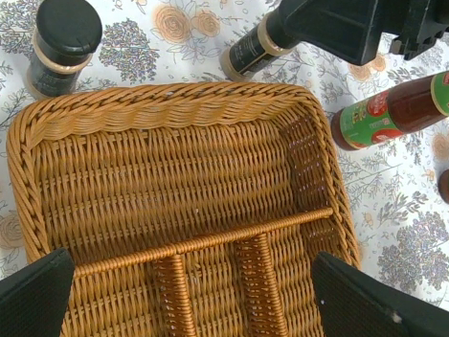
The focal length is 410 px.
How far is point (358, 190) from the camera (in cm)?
50.4
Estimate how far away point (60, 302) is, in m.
0.14
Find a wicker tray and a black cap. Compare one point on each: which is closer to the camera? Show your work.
Wicker tray: pixel (175, 177), depth ≈ 38.6 cm
Black cap: pixel (69, 21), depth ≈ 25.9 cm
Depths: 25.9 < 38.6
Closer: black cap
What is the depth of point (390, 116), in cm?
42.3
